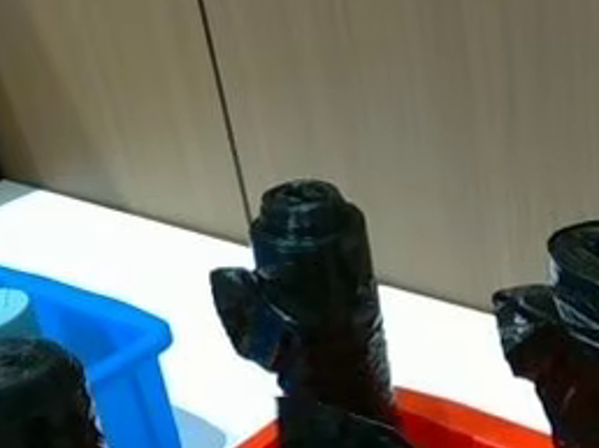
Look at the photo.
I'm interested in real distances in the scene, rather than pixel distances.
[request] I want to know how far the spot at pixel <549, 94> is from the spot at pixel <80, 219>.
[reply] 48.1cm
[request] please estimate depth for the spot at pixel <80, 219>
[reply] 80.8cm
[request] What distance is there between the spot at pixel <509, 66> and the spot at pixel <370, 61>?
[reply] 9.7cm
[request] How distant is the spot at pixel <583, 340> from the spot at pixel <156, 439>?
[reply] 27.8cm
[request] depth of the spot at pixel <370, 61>
[reply] 53.0cm
[request] From the viewpoint of this shot, is the spot at pixel <549, 94> under 110cm away?
[reply] yep
[request] Guess how far the spot at pixel <156, 439> is from the lens.
[reply] 44.4cm
[request] Find the distance between the spot at pixel <509, 66> and the camera.
[reply] 46.0cm
